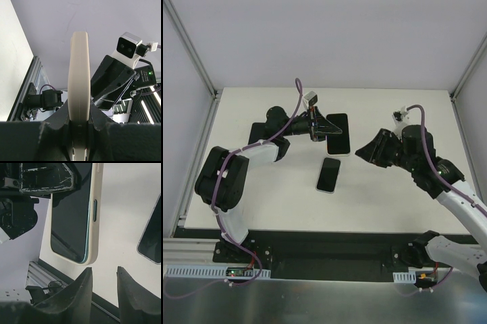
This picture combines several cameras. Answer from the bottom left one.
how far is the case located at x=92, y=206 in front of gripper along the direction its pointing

4.7 cm

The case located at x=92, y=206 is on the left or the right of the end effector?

left

